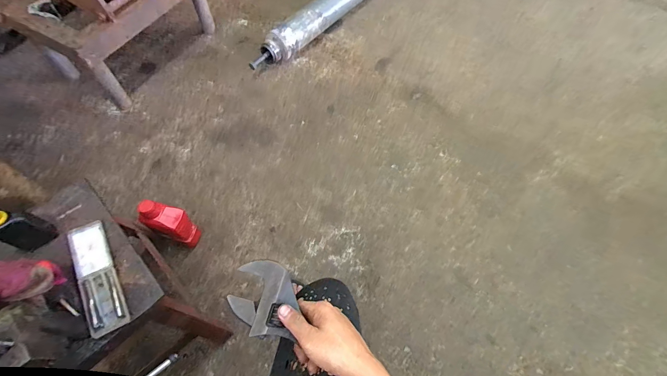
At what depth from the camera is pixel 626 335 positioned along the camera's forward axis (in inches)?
36.31

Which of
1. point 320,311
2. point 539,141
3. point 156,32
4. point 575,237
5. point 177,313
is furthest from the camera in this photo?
point 156,32

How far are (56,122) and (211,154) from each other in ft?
1.832

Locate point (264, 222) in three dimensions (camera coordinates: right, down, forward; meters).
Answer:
(-0.229, 0.113, 1.056)

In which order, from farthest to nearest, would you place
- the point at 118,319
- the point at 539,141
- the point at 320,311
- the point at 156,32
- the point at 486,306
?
the point at 156,32 → the point at 539,141 → the point at 486,306 → the point at 118,319 → the point at 320,311

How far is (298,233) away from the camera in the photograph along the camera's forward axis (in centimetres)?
104.0

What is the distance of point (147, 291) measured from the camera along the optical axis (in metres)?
0.586

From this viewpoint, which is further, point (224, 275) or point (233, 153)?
point (233, 153)

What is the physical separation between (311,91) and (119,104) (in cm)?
74.0

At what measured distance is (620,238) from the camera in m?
1.046

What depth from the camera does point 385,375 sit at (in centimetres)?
37.9

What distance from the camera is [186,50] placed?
1405mm

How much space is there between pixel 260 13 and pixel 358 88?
2.203ft

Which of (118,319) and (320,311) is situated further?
(118,319)

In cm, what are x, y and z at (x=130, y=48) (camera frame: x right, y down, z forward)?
(-84.3, -58.1, 132.1)

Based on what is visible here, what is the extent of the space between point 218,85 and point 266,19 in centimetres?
48.2

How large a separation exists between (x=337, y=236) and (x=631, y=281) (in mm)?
934

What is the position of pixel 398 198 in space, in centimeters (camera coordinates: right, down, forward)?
(22.9, 3.5, 111.2)

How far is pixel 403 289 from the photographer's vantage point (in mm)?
964

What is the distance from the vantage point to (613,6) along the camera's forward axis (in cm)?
159.0

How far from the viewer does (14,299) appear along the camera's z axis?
0.471 meters

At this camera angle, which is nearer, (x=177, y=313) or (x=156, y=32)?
(x=177, y=313)

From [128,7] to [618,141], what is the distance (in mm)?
1874
